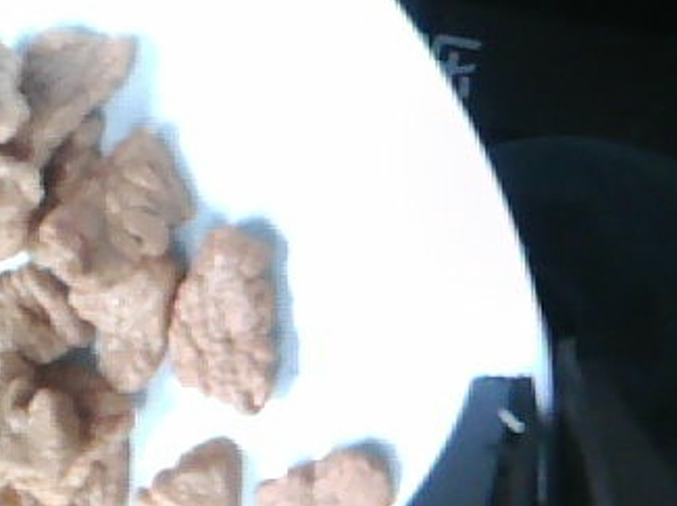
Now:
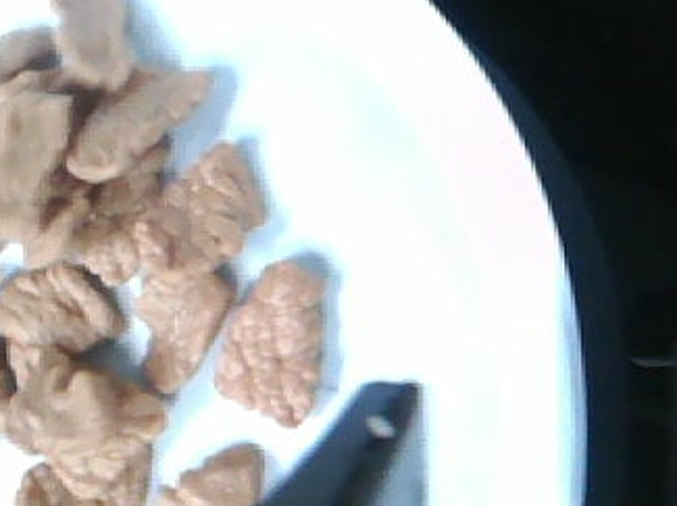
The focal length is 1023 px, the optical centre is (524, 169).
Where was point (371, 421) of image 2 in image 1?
on the gripper
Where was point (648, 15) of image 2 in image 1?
out of view
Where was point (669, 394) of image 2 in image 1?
on the gripper
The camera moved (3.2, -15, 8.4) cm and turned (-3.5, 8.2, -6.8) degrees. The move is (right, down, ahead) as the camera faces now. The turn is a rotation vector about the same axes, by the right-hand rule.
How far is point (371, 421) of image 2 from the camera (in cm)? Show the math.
Match in image 1: it moves with the camera, so can't triangulate
Estimated depth ≈ 10.0 cm
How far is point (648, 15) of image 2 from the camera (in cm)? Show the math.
Match in image 1: out of view, so can't triangulate
Estimated depth ≈ 16.8 cm
